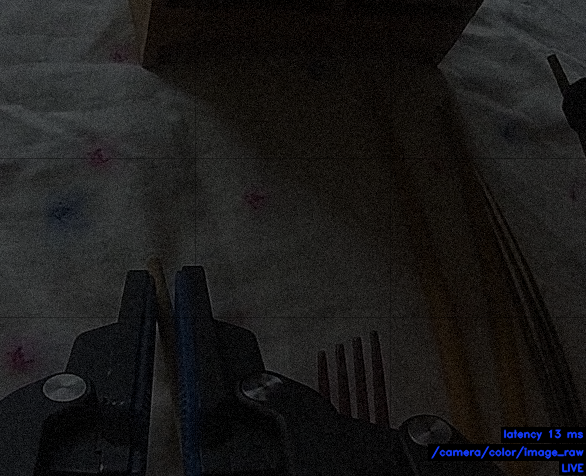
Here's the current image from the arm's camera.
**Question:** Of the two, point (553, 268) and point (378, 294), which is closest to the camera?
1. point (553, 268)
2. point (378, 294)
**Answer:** 2. point (378, 294)

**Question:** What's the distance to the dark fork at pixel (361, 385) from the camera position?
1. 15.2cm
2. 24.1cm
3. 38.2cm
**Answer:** 1. 15.2cm

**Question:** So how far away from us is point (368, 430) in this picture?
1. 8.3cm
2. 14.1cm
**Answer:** 1. 8.3cm

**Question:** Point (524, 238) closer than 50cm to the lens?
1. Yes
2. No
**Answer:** 1. Yes

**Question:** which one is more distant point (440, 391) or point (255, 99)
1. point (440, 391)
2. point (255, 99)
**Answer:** 2. point (255, 99)

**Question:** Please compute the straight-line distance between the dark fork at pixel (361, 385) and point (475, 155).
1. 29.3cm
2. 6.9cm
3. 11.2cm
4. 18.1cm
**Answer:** 3. 11.2cm

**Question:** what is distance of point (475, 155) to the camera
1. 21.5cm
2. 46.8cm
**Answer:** 1. 21.5cm

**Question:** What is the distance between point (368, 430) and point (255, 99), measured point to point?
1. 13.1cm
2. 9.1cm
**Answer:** 1. 13.1cm

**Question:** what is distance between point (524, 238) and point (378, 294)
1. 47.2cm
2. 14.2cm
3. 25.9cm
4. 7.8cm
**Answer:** 4. 7.8cm

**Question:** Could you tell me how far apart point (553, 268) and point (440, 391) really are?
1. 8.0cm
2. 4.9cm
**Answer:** 1. 8.0cm

